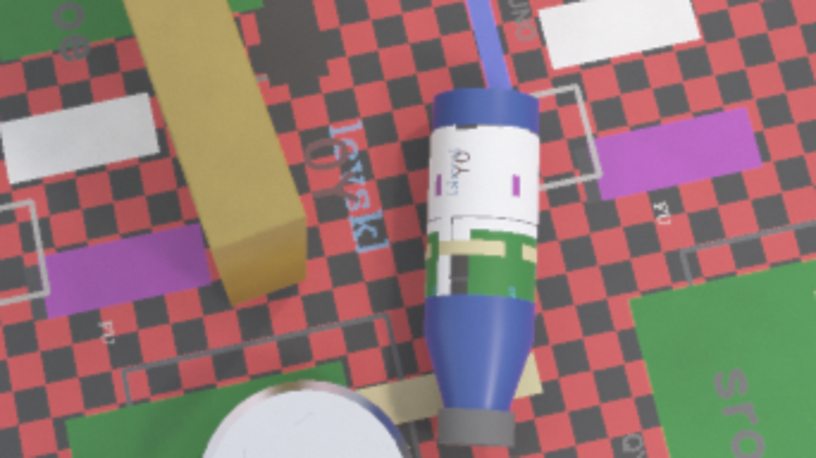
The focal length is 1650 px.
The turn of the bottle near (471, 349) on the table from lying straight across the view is 87 degrees.
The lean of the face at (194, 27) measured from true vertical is 90 degrees.
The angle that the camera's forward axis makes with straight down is 10 degrees.
